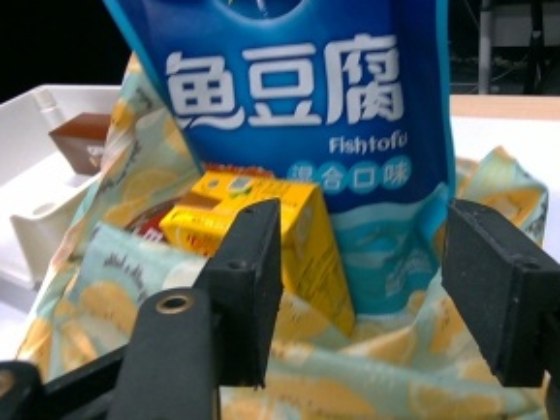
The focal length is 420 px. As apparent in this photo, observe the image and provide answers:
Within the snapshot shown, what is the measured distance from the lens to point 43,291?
0.257m

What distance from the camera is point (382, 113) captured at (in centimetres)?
17.7

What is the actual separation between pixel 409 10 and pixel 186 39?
0.348ft

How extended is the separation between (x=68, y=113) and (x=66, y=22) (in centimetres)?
106.9

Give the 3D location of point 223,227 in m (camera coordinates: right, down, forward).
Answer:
(-0.023, 0.007, 0.178)

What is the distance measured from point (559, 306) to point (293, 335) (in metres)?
0.110

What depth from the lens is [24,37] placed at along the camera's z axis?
51.34 inches

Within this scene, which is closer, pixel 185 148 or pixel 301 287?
pixel 301 287

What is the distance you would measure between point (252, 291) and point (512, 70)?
198.5 centimetres

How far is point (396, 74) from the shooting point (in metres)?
0.169

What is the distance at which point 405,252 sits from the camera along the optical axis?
0.742 feet

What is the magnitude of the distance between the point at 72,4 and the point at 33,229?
139.5 cm

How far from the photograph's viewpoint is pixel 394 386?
0.467ft

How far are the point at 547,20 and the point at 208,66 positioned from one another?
1.580 m

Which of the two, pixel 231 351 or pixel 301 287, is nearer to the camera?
pixel 231 351

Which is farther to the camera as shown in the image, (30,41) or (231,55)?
(30,41)

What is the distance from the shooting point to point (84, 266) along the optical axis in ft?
0.698

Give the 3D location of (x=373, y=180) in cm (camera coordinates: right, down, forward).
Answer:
(4.4, -1.4, 19.4)

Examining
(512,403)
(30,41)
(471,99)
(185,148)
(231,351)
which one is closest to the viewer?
(231,351)

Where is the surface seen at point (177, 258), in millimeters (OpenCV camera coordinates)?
(-44, 21, 189)

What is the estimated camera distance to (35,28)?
1329mm

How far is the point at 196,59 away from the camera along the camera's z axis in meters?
0.207

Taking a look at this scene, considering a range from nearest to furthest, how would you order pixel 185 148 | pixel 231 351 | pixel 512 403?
pixel 231 351
pixel 512 403
pixel 185 148
